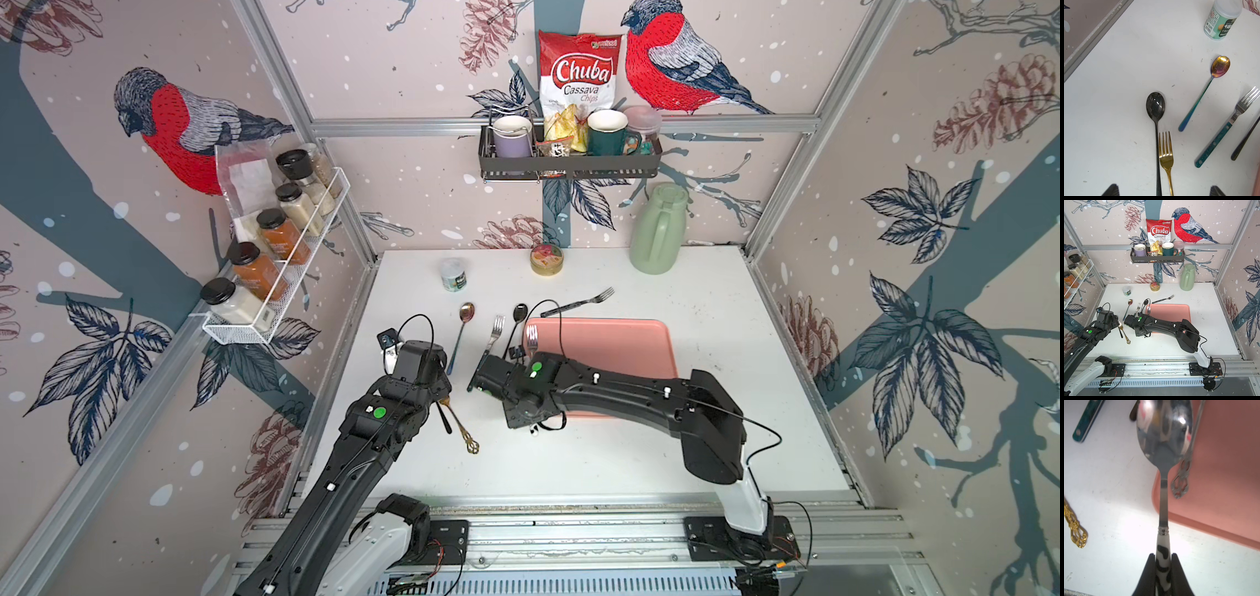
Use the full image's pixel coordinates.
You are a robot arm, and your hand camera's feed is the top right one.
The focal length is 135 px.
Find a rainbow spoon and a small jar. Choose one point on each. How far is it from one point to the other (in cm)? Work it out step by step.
Rainbow spoon: at (1221, 64), depth ≈ 32.5 cm
Small jar: at (1221, 19), depth ≈ 32.0 cm
Gap across the image ≈ 9.8 cm
Depth gap = 32.5 - 32.0 = 0.5 cm
Straight-line distance = √(gap across the image² + depth gap²) = √(9.8² + 0.5²) = 9.8 cm
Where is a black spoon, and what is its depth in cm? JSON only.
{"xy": [1155, 105], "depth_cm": 27.2}
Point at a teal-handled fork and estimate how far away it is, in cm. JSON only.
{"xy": [1218, 139], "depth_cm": 27.8}
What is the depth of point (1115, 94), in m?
0.289
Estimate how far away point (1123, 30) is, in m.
0.344
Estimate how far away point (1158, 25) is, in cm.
36.3
